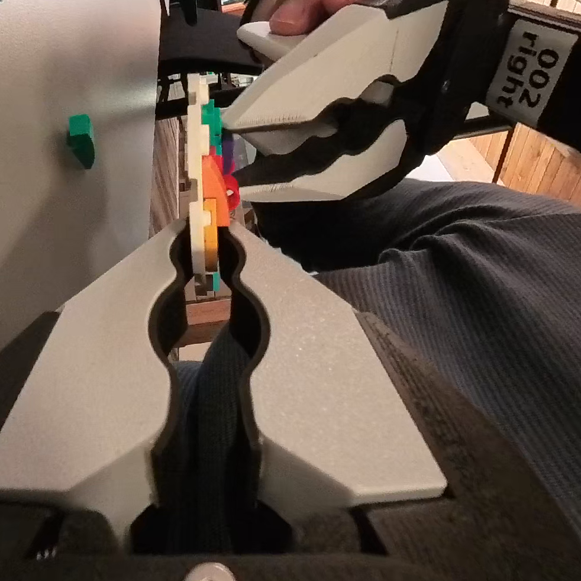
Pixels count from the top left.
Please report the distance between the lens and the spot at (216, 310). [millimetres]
Approximately 1649 mm.
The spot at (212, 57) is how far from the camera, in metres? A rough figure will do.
About 0.97 m from the camera.
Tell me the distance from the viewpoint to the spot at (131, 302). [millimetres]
Roughly 94 mm from the viewpoint.
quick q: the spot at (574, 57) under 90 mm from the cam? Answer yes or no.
No
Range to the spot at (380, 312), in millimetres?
That's 316 mm.
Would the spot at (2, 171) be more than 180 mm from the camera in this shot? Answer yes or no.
No
